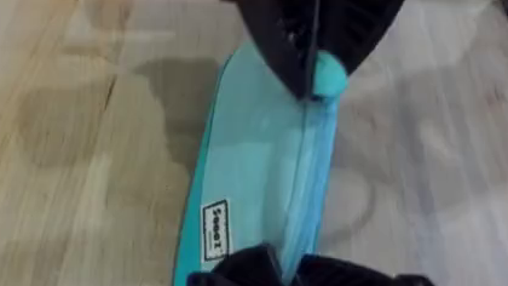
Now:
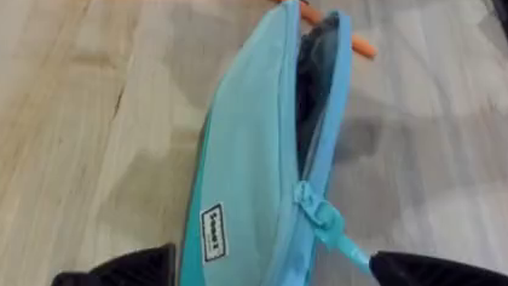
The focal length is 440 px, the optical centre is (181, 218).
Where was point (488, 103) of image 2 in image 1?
[494, 92]
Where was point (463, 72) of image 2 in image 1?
[468, 61]
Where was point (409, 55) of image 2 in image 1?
[412, 44]
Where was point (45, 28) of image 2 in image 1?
[33, 19]
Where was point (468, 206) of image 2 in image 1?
[476, 199]
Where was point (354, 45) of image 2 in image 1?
hidden
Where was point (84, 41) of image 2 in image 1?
[74, 32]
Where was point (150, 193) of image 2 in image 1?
[142, 187]
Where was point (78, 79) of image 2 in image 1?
[67, 70]
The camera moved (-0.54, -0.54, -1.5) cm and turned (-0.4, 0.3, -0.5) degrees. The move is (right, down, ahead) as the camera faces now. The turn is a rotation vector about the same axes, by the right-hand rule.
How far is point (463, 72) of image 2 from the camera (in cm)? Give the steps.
Match in image 1: (468, 61)
Lens distortion: small
Corrected for the turn = (468, 61) rotated by (0.4, -0.3, 0.5) degrees = (467, 61)
Parallax in y = 61 - 72 = -11 px
Pixels from centre = 61 - 218 = -157 px
Depth = (focal length * move down - pixels from centre * move ahead) / parallax = (440 * (-0.54) - (-157) * (-1.5)) / (-11) = (-237.6 - 235.5) / (-11) = -473.1 / (-11) = 43.0 cm
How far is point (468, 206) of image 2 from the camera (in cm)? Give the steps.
Match in image 1: (476, 199)
Lens distortion: small
Corrected for the turn = (476, 199) rotated by (0.4, -0.3, 0.5) degrees = (473, 199)
Parallax in y = 199 - 206 = -7 px, too small to triangulate
Depth ≈ 35.0 cm
